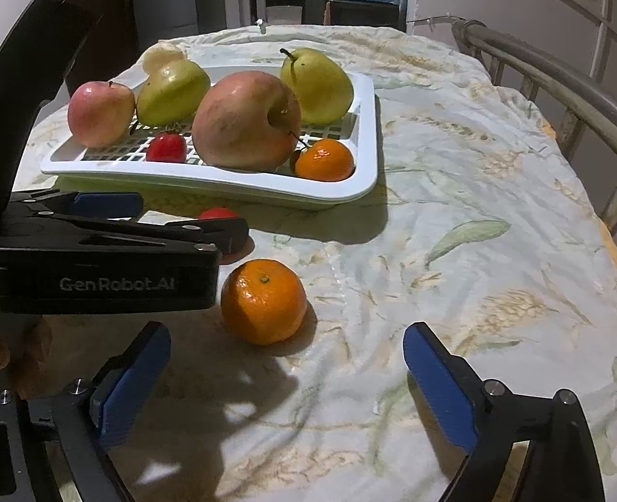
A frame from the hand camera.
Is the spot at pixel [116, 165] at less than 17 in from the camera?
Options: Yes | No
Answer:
Yes
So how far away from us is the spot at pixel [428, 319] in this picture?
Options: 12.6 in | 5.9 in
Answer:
5.9 in
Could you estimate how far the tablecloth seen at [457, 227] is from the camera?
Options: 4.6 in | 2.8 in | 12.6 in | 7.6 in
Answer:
7.6 in
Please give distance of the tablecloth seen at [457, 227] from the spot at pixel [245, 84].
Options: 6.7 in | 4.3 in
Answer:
6.7 in
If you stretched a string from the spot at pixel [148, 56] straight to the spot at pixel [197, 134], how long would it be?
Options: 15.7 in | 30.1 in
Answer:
15.7 in
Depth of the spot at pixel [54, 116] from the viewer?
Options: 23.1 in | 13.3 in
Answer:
13.3 in
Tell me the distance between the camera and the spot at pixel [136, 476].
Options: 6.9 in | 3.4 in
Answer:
3.4 in
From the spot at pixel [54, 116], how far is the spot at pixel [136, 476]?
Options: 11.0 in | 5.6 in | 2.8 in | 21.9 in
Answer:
21.9 in
